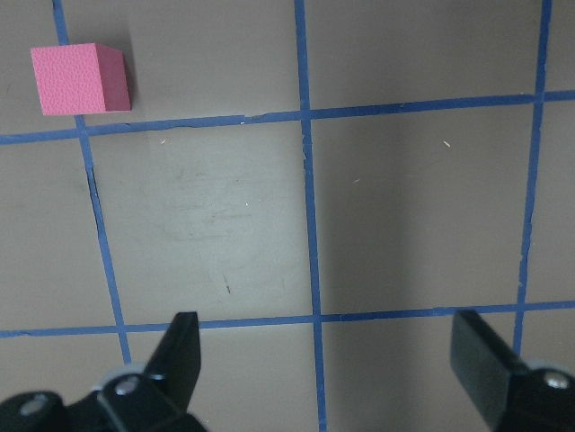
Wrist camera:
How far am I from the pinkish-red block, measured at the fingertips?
332 millimeters
